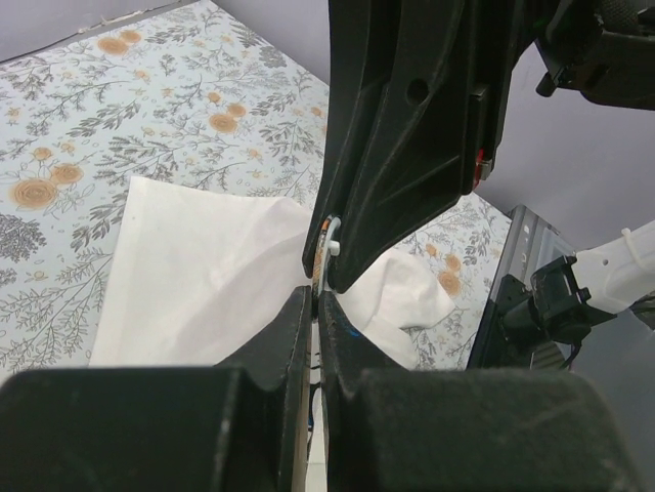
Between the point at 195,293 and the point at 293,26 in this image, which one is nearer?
the point at 195,293

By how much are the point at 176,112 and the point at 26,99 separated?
176mm

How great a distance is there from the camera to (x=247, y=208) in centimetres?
51.8

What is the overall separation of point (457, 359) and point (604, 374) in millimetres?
274

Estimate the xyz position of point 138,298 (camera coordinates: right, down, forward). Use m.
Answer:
(-0.185, 0.050, 0.408)

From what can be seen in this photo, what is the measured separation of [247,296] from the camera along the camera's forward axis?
453 millimetres

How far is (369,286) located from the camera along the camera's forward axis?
518mm

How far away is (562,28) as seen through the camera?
20.7cm

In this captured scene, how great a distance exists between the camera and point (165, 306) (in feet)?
1.354

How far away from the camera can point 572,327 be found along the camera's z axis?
0.466 m

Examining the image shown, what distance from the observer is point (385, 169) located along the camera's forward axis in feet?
0.504

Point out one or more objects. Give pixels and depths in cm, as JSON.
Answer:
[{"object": "raised shirt fabric", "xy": [193, 265], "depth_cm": 44.8}]

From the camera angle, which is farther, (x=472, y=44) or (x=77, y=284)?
(x=77, y=284)

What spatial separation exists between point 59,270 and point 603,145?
768 mm

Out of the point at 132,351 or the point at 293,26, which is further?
the point at 293,26

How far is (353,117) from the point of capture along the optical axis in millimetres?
158

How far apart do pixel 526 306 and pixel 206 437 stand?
57.5 cm

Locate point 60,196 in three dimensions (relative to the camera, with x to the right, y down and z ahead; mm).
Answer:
(-284, -58, 436)
